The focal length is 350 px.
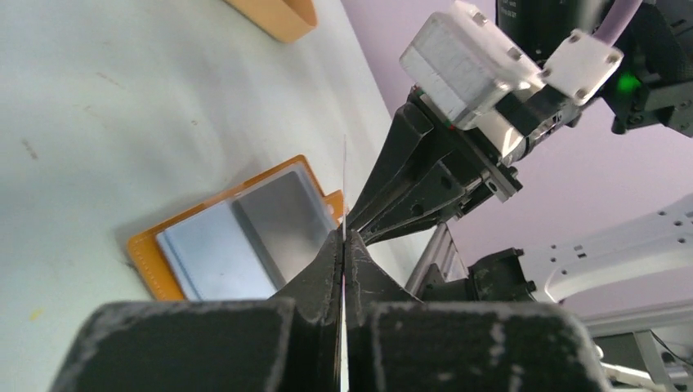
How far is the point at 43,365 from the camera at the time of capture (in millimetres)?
139

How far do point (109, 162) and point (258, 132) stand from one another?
0.14 m

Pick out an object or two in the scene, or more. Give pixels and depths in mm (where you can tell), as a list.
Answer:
- holder (221, 246): 226 mm
- card (343, 184)

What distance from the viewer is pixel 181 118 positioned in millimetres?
245

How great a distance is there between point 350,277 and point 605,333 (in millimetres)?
852

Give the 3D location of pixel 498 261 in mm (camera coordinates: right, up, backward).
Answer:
(198, -85, -462)

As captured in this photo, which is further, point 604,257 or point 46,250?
point 604,257

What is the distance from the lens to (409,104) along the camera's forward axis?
19.2cm

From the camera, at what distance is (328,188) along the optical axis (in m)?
0.39

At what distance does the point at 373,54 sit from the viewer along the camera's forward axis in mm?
767

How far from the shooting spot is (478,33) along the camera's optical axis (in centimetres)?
12.9

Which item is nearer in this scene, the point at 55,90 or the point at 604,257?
the point at 55,90

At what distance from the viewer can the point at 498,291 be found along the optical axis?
0.44 meters

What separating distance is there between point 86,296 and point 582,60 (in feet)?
0.74

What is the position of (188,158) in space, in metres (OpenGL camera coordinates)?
(-0.109, 0.026, -0.238)

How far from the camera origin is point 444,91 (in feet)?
0.44

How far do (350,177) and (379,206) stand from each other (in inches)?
8.99

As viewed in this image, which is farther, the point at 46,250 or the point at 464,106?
the point at 46,250
